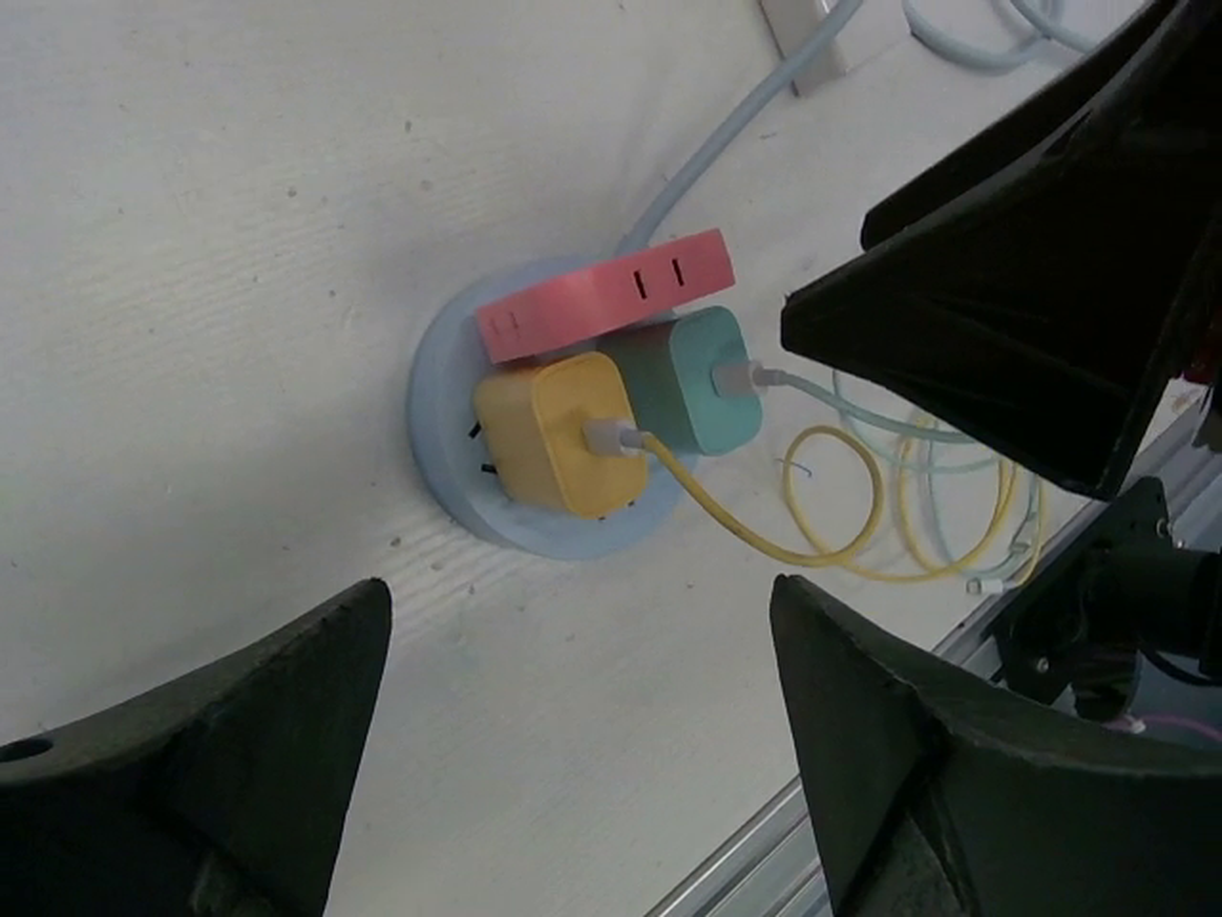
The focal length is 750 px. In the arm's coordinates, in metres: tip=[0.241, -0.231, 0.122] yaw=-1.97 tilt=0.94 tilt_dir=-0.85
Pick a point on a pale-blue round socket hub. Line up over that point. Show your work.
Pale-blue round socket hub: at (436, 426)
Where the gripper would land: (417, 529)
Error right in the picture ≈ -0.002 m
Error up in the picture ≈ 0.033 m
Picture right, in the arm's axes = (cos(yaw), sin(yaw)) = (cos(-1.97), sin(-1.97)) = (-0.389, -0.921)
Picture up, in the arm's axes = (-sin(yaw), cos(yaw)) = (0.921, -0.389)
Move = error right * picture right + error up * picture up = -0.002 * (-0.389, -0.921) + 0.033 * (0.921, -0.389) = (0.031, -0.011) m
Goal = tip + move = (0.241, -0.231) + (0.031, -0.011) = (0.272, -0.242) m
Length of the move = sqrt(0.031^2 + (-0.011)^2) = 0.033 m
Lined up to begin with (within 0.02 m)? 0.033 >= 0.02, so no
